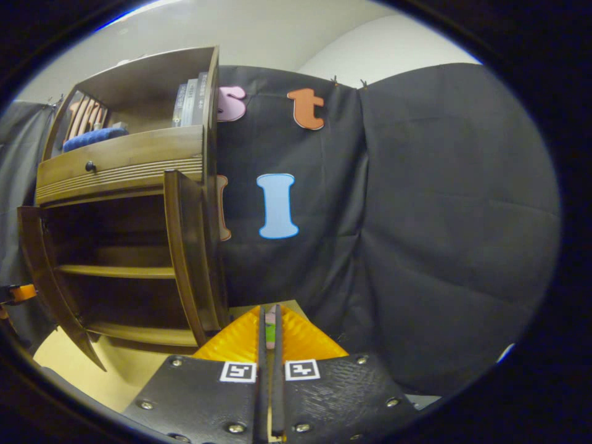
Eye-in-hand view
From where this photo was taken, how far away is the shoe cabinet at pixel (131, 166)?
11.1 in.
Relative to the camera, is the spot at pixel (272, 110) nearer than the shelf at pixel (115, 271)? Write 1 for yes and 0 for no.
0
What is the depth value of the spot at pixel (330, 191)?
34.5 in.
